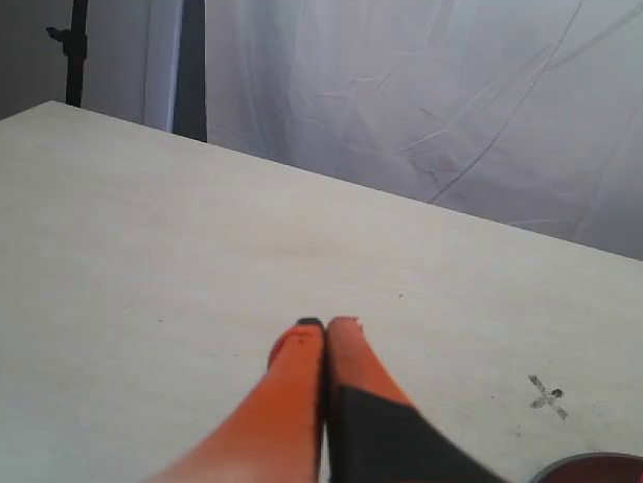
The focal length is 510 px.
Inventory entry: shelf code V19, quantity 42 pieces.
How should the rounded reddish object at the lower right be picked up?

Gently, by its rim.

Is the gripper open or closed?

The gripper looks closed, or very nearly so.

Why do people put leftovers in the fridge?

The cold slows the growth of germs, so the food keeps longer.

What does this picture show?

A gripper with orange and dark fingers is over a mostly bare, pale tabletop, with part of a rounded reddish object in a corner and a pale sheet hanging behind.

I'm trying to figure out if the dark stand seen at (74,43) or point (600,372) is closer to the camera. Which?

Point (600,372).

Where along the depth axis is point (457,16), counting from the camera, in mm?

727 millimeters.

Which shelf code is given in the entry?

V19

